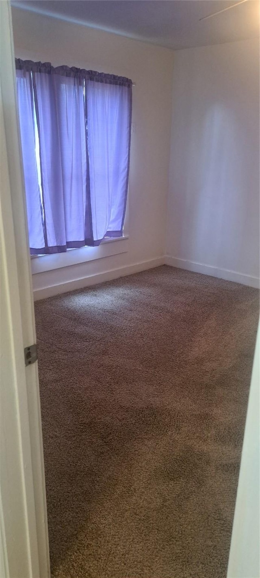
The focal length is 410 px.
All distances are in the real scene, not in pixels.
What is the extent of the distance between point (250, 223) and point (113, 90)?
1.78 m

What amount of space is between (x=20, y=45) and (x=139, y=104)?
1.38m

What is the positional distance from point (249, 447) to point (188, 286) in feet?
11.4

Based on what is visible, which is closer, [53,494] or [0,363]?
[0,363]

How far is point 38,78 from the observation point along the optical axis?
3023mm

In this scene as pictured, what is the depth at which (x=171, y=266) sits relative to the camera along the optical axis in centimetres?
482

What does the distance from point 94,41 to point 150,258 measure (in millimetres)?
2225

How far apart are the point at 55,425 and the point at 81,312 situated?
142 cm

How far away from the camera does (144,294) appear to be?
3.89 metres

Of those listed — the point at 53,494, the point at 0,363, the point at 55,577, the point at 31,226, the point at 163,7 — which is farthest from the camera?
the point at 31,226

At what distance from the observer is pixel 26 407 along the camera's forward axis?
1076mm

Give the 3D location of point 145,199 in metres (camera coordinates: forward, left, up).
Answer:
(4.41, -0.17, 0.96)

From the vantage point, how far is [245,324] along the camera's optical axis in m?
3.31

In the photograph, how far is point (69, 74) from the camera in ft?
10.5

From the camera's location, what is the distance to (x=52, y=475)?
1.81 meters

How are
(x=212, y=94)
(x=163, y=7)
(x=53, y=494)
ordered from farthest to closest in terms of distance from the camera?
(x=212, y=94)
(x=163, y=7)
(x=53, y=494)

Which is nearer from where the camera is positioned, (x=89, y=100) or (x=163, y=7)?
(x=163, y=7)

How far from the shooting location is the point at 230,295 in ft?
12.9

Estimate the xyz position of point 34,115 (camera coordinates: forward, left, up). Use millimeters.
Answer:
(3070, 716, 1301)

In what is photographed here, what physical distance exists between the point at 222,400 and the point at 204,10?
103 inches

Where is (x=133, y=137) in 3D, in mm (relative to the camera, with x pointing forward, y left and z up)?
(4035, -34, 1490)

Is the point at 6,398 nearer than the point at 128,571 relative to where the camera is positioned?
Yes

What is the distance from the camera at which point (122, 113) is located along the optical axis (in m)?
3.73
